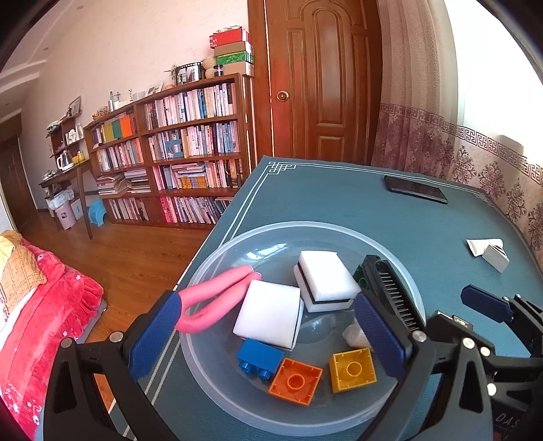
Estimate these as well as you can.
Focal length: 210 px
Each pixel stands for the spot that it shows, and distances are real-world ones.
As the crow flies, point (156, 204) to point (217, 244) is 155.9 cm.
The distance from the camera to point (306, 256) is 20.2 cm.
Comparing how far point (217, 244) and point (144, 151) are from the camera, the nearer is point (217, 244).
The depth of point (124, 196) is 153.4 cm.
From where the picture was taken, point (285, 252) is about 25.0 cm away.
